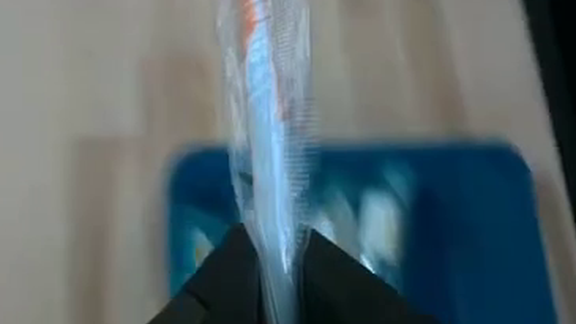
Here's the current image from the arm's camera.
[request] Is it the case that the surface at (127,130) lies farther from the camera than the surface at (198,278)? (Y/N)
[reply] Y
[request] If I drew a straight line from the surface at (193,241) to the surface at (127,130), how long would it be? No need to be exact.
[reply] 9 cm
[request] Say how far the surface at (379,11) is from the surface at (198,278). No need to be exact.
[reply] 31 cm
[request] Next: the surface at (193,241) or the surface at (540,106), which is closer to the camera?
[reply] The surface at (193,241)
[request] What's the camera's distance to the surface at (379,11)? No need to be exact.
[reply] 35 cm
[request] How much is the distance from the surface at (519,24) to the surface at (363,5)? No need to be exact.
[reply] 12 cm
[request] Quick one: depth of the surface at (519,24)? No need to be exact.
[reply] 38 cm
